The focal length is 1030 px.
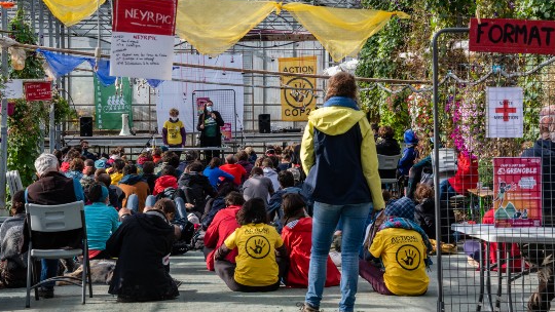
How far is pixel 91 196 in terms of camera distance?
1000 cm

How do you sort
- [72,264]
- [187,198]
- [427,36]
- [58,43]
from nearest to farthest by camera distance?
[72,264]
[187,198]
[427,36]
[58,43]

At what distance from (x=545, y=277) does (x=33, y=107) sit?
12859 millimetres

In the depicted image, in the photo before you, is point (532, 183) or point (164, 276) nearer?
point (532, 183)

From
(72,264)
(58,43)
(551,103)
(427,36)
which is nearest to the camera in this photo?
(551,103)

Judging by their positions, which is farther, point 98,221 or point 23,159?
point 23,159

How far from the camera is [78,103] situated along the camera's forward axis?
37.0 meters

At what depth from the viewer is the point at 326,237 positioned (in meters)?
7.11

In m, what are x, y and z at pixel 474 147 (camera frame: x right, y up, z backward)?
(1.86, 0.08, -9.72)

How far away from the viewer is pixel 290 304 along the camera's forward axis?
8.40 meters

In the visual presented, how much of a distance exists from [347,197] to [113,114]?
28.0 metres

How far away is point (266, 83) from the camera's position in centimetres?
3738

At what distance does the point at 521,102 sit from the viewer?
20.5 ft

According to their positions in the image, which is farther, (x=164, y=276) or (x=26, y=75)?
(x=26, y=75)

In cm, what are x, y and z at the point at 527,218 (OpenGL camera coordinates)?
(155, -39, -637)

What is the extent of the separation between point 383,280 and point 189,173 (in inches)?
223

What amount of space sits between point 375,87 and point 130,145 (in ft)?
33.2

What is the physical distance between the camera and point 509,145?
8706 millimetres

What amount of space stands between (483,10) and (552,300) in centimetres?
680

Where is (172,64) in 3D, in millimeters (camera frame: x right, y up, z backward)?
(-938, 819, -9192)

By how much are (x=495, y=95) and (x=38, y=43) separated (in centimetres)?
1914

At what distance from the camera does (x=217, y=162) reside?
608 inches

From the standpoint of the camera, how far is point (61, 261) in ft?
34.2
